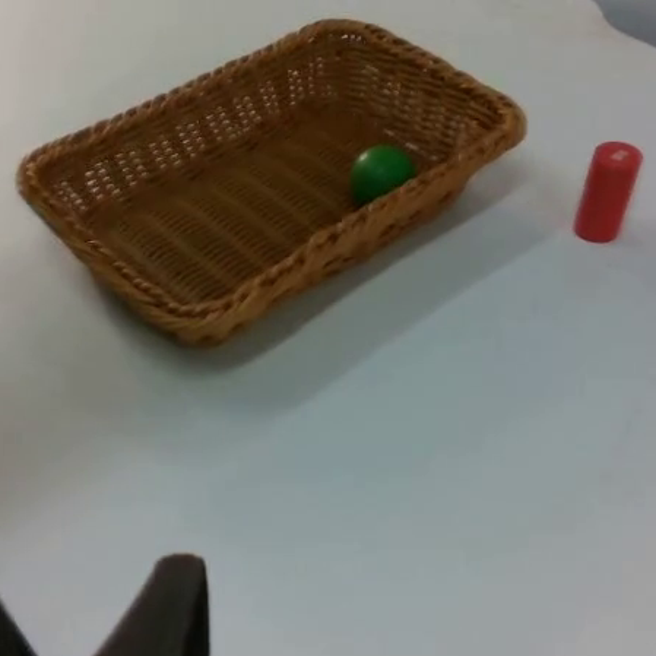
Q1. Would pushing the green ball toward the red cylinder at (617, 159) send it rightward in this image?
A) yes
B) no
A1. A)

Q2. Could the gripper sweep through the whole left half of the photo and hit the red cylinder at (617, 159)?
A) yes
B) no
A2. B)

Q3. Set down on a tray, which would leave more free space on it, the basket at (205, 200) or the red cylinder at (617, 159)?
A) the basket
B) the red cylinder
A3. B)

